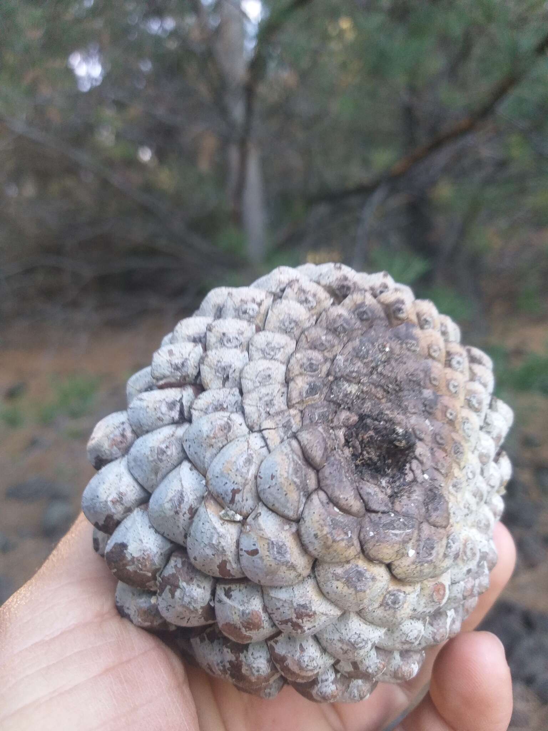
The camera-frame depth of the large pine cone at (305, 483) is 15 cm.
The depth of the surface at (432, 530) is 16 cm.
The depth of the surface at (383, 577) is 15 cm.
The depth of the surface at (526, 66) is 22 cm.
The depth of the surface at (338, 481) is 15 cm.
